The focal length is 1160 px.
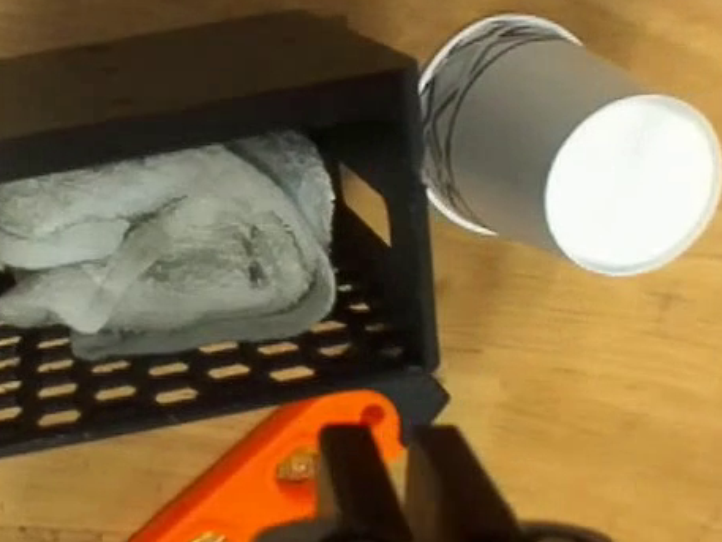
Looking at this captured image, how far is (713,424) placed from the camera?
49.1 centimetres

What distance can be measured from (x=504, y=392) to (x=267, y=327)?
190 millimetres

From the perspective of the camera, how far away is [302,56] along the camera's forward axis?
0.983ft

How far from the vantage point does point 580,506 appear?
48.8cm

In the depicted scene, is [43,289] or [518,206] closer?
[43,289]

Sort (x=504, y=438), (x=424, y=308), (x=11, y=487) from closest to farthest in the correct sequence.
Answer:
(x=424, y=308) → (x=11, y=487) → (x=504, y=438)

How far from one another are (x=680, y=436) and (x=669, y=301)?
0.198 feet

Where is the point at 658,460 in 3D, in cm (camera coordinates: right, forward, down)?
(11.9, 49.0, 7.8)

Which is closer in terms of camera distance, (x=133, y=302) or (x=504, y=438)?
(x=133, y=302)

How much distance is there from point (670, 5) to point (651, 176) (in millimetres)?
112

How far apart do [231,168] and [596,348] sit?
0.217 m

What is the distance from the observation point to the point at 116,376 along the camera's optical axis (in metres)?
0.281

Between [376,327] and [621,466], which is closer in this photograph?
[376,327]

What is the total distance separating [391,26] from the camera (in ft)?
1.327

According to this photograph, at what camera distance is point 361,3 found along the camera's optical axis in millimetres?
400

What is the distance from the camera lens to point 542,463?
18.75 inches

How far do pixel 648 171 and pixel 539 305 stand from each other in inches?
4.74

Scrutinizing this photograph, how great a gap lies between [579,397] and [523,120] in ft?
0.514

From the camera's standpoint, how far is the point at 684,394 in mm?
483

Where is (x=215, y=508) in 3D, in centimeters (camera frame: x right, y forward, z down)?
(-5.4, 42.9, 8.9)

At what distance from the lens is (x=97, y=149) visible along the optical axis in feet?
0.825

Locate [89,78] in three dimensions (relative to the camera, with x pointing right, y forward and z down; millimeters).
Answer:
(-74, 312, -53)

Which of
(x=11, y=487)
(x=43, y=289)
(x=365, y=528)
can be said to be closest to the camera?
(x=365, y=528)
